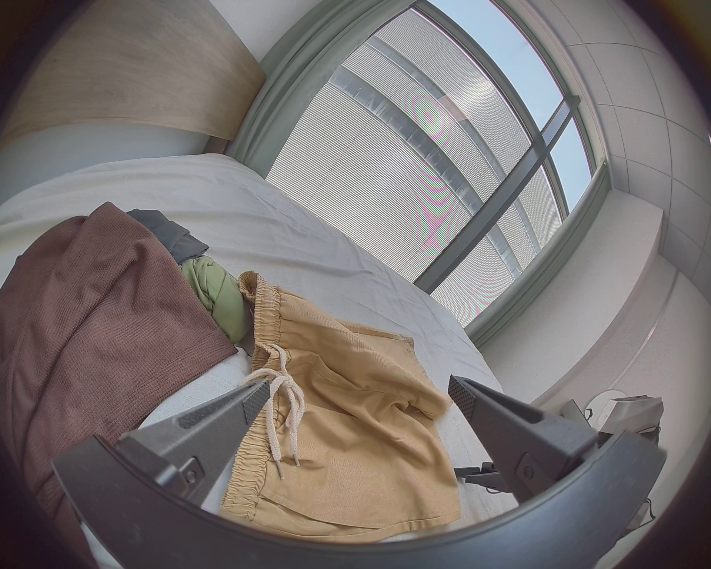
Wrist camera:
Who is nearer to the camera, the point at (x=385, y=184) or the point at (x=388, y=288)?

the point at (x=388, y=288)

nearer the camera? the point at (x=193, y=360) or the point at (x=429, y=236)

the point at (x=193, y=360)

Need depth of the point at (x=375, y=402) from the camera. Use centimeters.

24.4 cm

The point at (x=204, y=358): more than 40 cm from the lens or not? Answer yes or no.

no

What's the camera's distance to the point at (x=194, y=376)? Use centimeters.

13.2 cm

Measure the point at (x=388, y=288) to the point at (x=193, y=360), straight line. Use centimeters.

75.4 cm

